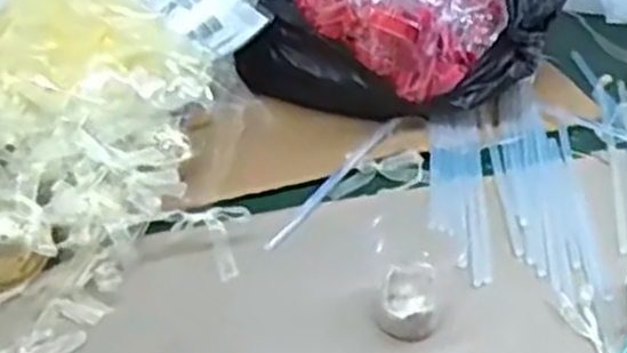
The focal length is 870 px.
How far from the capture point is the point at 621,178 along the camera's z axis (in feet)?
2.398

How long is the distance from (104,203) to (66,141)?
6.2cm

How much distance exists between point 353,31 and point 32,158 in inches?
11.39

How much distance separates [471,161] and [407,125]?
75mm

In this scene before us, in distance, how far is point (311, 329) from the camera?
0.581 m

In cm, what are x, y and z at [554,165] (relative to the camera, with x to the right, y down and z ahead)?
(21.6, -0.9, 76.2)

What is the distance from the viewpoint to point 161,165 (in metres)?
0.687

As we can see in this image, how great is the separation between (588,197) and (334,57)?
0.856 ft

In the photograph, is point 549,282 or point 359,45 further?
point 359,45

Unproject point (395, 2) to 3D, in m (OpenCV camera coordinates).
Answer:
(0.069, -0.147, 0.728)

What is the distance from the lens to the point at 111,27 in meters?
0.717

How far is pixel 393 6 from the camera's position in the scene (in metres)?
0.727

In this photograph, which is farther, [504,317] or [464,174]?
[464,174]

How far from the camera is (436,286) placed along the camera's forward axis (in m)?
0.611

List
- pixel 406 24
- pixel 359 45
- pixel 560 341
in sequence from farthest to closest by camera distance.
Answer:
1. pixel 359 45
2. pixel 406 24
3. pixel 560 341

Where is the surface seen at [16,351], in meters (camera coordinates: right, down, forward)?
(-0.175, 0.103, 0.576)

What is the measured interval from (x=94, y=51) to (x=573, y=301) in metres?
0.416

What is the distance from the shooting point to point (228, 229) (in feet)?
2.184

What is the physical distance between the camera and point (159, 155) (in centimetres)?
68.7

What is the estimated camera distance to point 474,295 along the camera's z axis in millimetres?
615

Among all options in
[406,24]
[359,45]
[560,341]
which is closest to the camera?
[560,341]

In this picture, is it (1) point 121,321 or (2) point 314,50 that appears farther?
(2) point 314,50

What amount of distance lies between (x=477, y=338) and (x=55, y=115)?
1.146 feet
